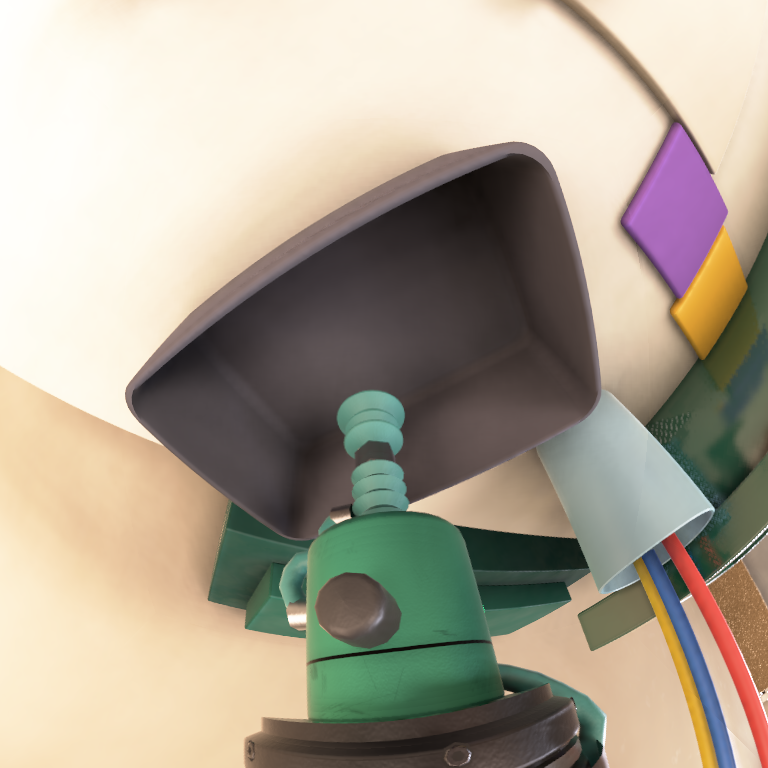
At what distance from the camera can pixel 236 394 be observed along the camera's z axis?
136 millimetres

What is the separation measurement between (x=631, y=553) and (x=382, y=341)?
135mm

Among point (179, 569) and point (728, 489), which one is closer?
point (728, 489)

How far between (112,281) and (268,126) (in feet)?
0.298

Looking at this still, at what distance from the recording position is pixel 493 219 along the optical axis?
0.107m

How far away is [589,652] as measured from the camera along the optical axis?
0.430m

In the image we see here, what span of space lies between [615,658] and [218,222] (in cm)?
91.2

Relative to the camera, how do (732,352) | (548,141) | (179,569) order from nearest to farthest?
(548,141) < (732,352) < (179,569)

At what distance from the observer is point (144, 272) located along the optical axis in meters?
0.108

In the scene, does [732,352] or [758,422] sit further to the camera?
[732,352]

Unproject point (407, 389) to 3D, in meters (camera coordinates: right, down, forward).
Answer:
(0.010, 0.002, 0.151)

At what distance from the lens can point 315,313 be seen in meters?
0.126

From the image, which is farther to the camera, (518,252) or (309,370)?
(309,370)

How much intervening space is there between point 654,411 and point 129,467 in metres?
0.571

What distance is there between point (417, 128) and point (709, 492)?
0.249 m

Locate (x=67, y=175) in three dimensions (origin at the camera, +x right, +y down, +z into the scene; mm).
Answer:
(-132, -87, 76)

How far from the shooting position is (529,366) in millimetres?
130

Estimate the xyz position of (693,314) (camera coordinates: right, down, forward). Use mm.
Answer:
(184, -41, 138)

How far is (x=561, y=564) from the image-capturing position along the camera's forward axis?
319mm

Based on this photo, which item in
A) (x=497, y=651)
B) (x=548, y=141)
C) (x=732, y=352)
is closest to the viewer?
(x=548, y=141)

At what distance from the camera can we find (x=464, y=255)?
0.118 m

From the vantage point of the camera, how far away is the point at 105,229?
0.095m

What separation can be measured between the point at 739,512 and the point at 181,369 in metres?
0.268
